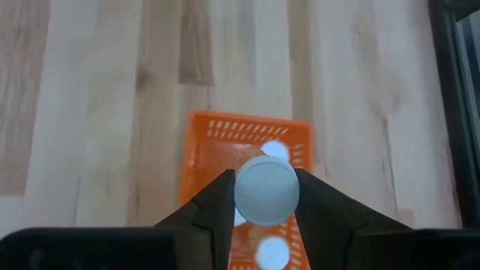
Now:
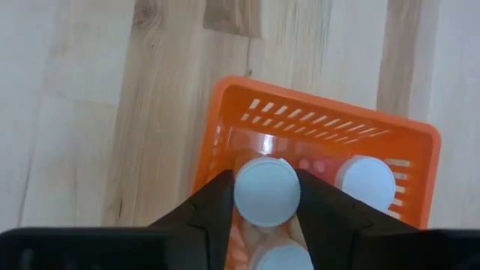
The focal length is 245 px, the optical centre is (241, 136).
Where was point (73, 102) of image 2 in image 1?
[103, 137]
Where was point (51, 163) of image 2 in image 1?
[92, 176]
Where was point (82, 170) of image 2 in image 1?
[112, 179]
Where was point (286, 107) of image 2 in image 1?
[229, 122]
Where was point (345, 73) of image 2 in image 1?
[269, 100]
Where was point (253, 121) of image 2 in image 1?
[214, 135]
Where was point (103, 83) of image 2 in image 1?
[121, 124]
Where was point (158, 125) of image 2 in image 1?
[157, 145]
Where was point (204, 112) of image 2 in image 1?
[185, 133]
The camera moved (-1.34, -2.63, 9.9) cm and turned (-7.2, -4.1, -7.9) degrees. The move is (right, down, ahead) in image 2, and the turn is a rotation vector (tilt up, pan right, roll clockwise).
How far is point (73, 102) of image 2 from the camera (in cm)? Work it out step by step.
Same point in image 1: (103, 137)
Lens distortion: small
With the camera's turn undone = (103, 137) rotated by (7.2, 4.1, 7.9) degrees = (127, 89)
Disparity in x = 127 - 73 = 54 px
Pixels from centre = 127 - 241 = -114 px
Depth = (focal length * move right - pixels from centre * move ahead) / disparity = (245 * (-1.34) - (-114) * 9.9) / 54 = (-328.3 - (-1128.6)) / 54 = 800.3 / 54 = 14.8 cm
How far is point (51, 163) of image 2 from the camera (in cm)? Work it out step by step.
Same point in image 1: (92, 176)
Lens distortion: small
With the camera's turn undone = (92, 176) rotated by (7.2, 4.1, 7.9) degrees = (114, 125)
Disparity in x = 114 - 51 = 63 px
Pixels from centre = 114 - 241 = -127 px
Depth = (focal length * move right - pixels from centre * move ahead) / disparity = (245 * (-1.34) - (-127) * 9.9) / 63 = (-328.3 - (-1257.3)) / 63 = 929 / 63 = 14.7 cm
